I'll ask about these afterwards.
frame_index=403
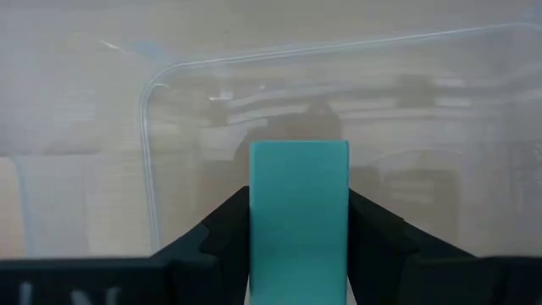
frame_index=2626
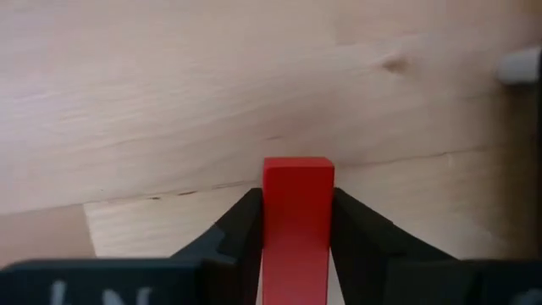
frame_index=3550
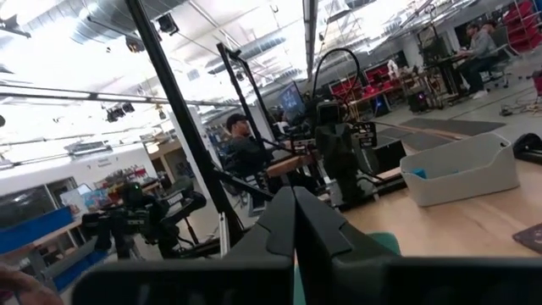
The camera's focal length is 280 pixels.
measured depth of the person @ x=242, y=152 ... 221.0 cm
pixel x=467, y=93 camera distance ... 490.6 cm
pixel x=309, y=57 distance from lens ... 488.3 cm
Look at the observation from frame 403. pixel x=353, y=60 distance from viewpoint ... 11.2 cm
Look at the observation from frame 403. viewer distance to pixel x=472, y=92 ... 11.2 cm
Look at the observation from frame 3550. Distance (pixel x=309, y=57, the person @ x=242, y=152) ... 329.2 cm
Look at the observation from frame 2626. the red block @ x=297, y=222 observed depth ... 8.6 cm
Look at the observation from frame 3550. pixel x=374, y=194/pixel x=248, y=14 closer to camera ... Pixel x=374, y=194
